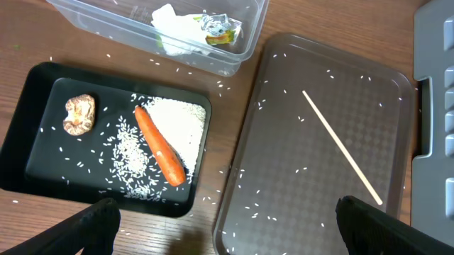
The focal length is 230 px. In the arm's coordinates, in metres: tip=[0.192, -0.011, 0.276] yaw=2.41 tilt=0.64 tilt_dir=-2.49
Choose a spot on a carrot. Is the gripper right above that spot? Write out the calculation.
Carrot: pixel (172, 169)
Going straight down, the gripper lands at: (203, 177)
Offset right in the picture ≈ -0.046 m
Offset up in the picture ≈ 0.012 m
Picture right, in the arm's axes = (cos(yaw), sin(yaw)) = (cos(2.41), sin(2.41)) = (-0.744, 0.668)
Picture up, in the arm's axes = (-sin(yaw), cos(yaw)) = (-0.668, -0.744)
Move = offset right × picture right + offset up × picture up = -0.046 × (-0.744, 0.668) + 0.012 × (-0.668, -0.744) = (0.026, -0.040) m
New position = tip + move = (0.192, -0.011) + (0.026, -0.040) = (0.218, -0.051) m
Length of the move = √(0.026² + (-0.040)²) = 0.048 m
Lined up (within 0.02 m)? 0.048 ≥ 0.02, so no
